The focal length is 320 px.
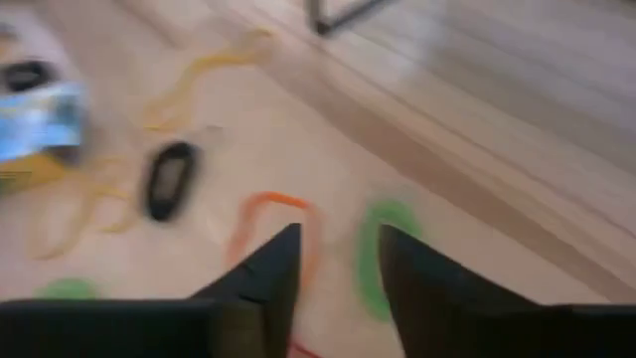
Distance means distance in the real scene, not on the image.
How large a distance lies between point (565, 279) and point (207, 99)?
257 millimetres

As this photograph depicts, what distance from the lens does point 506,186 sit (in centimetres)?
18.3

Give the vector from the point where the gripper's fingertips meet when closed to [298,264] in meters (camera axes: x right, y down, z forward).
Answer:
(-0.015, 0.005, -0.018)

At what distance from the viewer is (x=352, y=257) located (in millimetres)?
172

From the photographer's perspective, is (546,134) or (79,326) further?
(546,134)

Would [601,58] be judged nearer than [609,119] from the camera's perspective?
No

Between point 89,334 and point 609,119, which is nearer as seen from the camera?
point 89,334

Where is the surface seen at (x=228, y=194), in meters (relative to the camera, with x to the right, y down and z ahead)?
(-0.055, 0.009, 0.205)

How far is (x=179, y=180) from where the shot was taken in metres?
0.211

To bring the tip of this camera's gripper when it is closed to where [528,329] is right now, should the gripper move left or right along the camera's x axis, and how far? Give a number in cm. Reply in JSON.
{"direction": "right", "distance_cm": 1.8}

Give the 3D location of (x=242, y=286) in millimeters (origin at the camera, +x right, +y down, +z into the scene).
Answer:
(-14, 21, 63)

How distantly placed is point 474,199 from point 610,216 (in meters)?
0.067

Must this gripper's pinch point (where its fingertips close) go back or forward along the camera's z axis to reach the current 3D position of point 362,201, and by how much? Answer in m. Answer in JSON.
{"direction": "forward", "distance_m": 0.081}

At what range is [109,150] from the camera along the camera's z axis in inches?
9.42

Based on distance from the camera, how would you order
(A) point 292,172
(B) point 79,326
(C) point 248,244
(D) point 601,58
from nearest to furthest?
(B) point 79,326 → (C) point 248,244 → (A) point 292,172 → (D) point 601,58

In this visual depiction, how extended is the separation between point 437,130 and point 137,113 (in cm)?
22.9

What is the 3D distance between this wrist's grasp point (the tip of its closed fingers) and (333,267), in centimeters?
6.7

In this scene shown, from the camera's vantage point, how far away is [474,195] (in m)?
0.183

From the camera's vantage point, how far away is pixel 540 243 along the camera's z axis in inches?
6.44

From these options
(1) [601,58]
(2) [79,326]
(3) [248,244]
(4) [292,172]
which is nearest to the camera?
(2) [79,326]

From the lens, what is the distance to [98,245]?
7.72 inches

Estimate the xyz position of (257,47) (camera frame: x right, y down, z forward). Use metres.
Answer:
(-0.051, -0.119, 0.287)

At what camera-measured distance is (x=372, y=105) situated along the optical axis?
231 millimetres

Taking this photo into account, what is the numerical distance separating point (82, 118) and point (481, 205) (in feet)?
0.995

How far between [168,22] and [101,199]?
21.1cm

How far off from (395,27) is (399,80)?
0.069 m

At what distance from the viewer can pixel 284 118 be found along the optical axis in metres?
0.234
